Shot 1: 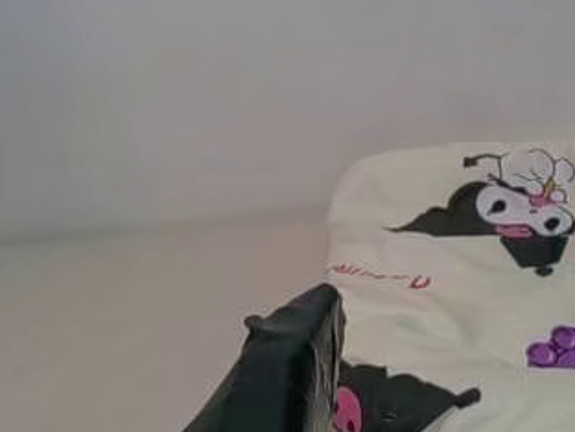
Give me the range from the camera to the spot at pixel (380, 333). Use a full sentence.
From where the picture was taken, the spot at pixel (380, 333) is about 0.673 m away.
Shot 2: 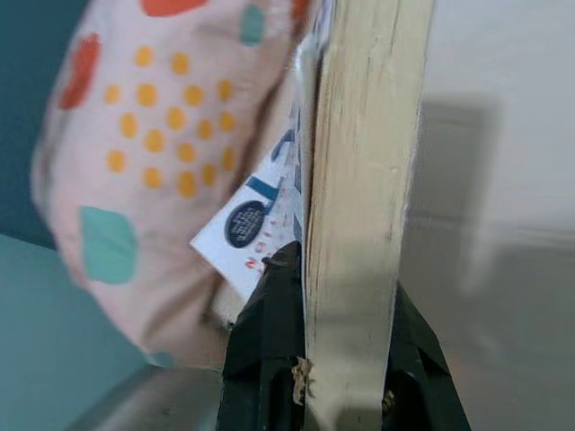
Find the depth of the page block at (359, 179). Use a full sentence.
The depth of the page block at (359, 179) is 0.065 m.
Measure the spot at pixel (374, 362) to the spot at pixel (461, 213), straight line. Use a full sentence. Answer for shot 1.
Going straight from the spot at pixel (374, 362) to the spot at pixel (461, 213) covers 0.281 m.
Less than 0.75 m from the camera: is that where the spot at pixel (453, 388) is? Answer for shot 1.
yes
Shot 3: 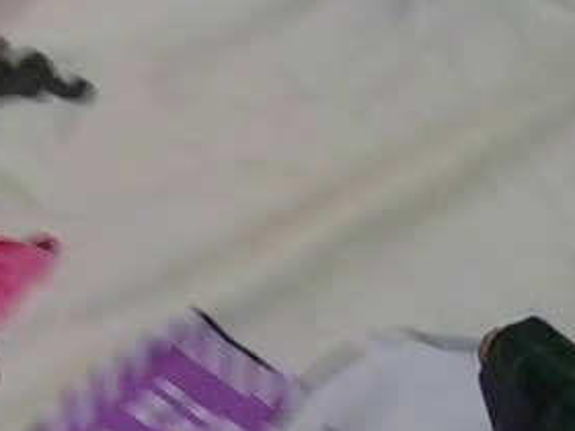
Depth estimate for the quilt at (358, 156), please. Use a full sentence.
The range from the camera to the quilt at (358, 156) is 0.321 m.
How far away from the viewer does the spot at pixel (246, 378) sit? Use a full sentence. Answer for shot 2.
In camera coordinates, the spot at pixel (246, 378) has a depth of 0.066 m.
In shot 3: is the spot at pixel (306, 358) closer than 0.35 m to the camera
yes
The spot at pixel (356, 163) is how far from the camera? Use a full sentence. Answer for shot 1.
In camera coordinates, the spot at pixel (356, 163) has a depth of 0.988 m.
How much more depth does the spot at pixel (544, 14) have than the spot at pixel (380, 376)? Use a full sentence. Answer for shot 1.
Compared with the spot at pixel (380, 376), the spot at pixel (544, 14) is farther from the lens by 0.330 m.
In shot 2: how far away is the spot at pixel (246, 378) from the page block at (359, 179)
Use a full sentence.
Between the page block at (359, 179) and the spot at pixel (246, 378), the distance is 0.042 m.
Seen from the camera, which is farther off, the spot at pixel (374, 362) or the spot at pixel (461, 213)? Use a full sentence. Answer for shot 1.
Of the spot at pixel (374, 362) and the spot at pixel (461, 213), the camera is farther from the spot at pixel (461, 213).
